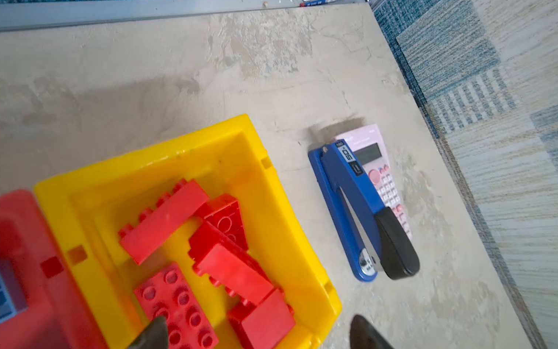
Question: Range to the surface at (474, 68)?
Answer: 0.437 m.

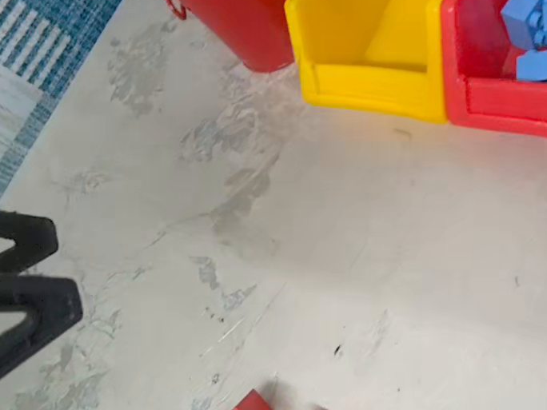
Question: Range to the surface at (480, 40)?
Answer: 0.308 m.

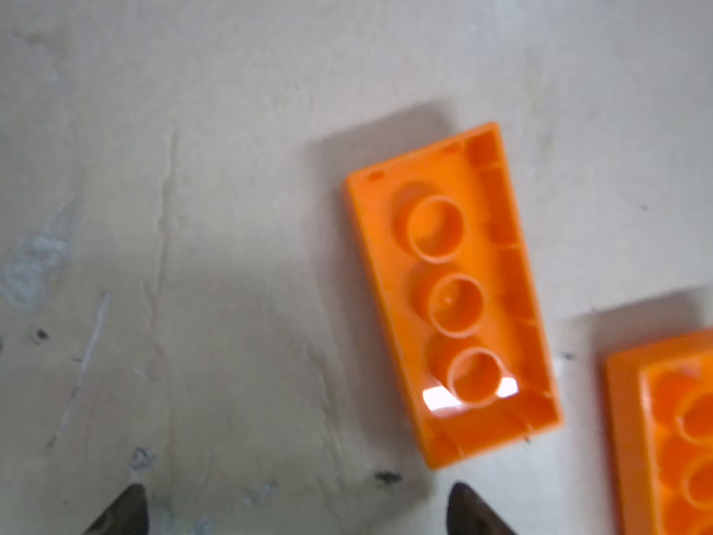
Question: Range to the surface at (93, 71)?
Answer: 0.078 m.

